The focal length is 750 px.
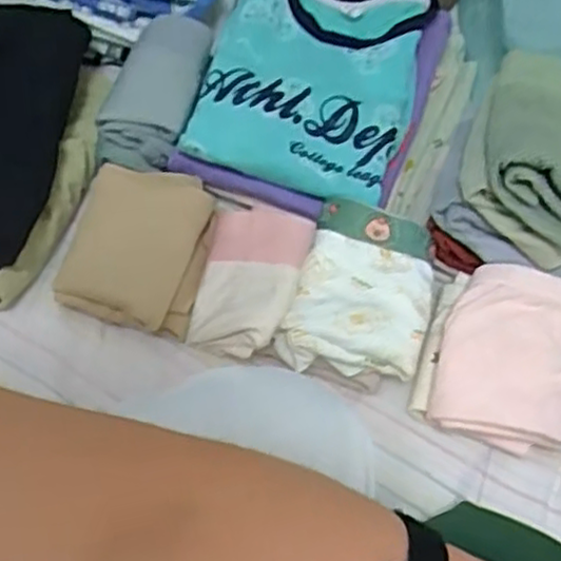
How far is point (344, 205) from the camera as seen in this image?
20.34 inches

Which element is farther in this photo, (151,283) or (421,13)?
(421,13)

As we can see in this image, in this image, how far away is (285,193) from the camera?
1.787 feet

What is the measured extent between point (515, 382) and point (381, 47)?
27.6cm

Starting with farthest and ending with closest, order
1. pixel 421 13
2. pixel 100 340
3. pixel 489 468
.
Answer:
pixel 421 13 > pixel 100 340 > pixel 489 468

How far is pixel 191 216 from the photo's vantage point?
527 mm

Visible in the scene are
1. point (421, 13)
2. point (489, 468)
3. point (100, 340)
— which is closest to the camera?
point (489, 468)

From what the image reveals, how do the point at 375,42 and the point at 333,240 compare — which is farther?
the point at 375,42

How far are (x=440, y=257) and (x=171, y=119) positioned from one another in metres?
0.22

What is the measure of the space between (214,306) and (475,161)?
19.2 centimetres

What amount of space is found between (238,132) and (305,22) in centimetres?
12.4

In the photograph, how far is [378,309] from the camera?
478 millimetres

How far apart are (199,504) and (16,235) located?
308 millimetres

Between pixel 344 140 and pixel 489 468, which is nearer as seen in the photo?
pixel 489 468

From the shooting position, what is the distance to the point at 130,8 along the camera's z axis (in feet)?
2.03

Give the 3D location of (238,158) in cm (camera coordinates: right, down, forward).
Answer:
(-2.9, -8.5, 53.3)

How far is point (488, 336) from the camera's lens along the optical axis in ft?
1.52

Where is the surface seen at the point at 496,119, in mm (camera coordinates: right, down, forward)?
(133, -99, 476)

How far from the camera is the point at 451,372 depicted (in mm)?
464

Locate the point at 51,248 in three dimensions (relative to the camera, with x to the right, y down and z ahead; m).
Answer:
(-0.170, -0.024, 0.555)

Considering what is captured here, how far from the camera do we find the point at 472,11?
66.0 cm

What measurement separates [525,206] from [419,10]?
212mm

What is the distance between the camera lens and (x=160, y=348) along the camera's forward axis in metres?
0.52
